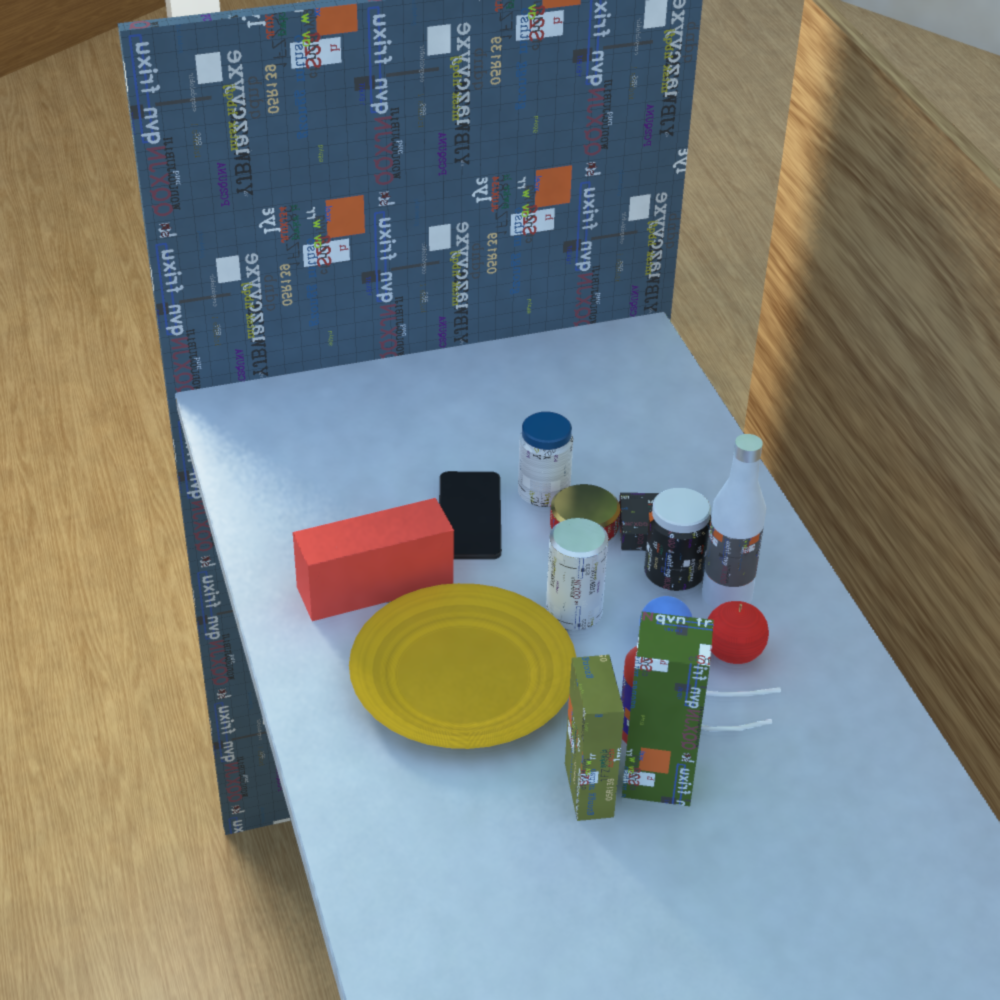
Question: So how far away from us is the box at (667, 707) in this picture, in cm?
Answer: 175

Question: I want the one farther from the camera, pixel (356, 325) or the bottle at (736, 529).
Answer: pixel (356, 325)

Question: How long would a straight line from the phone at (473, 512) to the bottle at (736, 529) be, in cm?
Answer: 36

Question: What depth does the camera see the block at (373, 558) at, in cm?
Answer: 201

